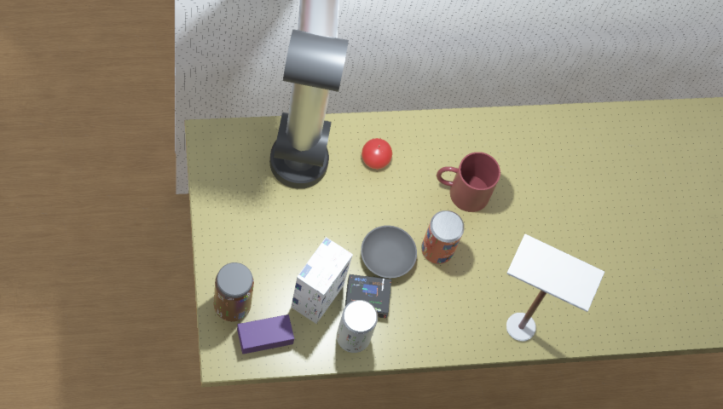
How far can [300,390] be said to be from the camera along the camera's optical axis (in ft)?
11.794

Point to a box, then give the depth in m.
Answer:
[370,292], 2.882 m

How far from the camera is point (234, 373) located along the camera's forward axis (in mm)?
2821

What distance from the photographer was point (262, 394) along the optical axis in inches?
140.95

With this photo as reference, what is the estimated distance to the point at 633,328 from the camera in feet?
9.664

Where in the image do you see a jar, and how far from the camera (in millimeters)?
[233,291], 2734 millimeters

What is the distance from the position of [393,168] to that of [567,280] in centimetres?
52.9

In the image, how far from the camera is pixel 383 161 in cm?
298.0

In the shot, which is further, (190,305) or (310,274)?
(190,305)

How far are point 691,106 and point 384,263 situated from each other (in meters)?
0.754

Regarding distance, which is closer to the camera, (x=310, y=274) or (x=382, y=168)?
(x=310, y=274)

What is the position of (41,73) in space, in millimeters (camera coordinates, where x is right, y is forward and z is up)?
(-818, 3851, 334)

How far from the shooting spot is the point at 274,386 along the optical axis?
359.2cm

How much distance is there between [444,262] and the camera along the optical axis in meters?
2.950

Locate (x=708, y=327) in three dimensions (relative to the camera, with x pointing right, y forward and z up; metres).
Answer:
(0.683, 2.964, -0.242)

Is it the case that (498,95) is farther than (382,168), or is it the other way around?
(498,95)

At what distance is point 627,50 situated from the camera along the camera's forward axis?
129.79 inches

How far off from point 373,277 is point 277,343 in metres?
0.228

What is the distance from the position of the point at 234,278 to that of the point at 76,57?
1344 mm
